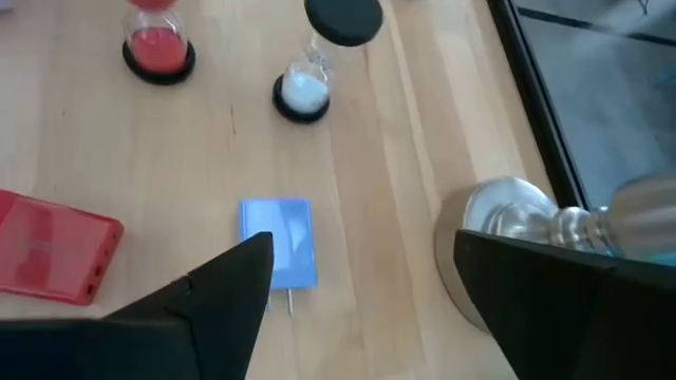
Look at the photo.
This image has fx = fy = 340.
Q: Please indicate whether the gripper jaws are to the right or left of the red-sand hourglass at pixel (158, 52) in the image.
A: right
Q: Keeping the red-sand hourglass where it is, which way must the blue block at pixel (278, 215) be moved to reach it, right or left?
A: left
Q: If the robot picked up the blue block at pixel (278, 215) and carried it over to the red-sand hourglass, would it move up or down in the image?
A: up
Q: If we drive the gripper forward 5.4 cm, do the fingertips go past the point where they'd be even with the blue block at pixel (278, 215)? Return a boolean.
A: false
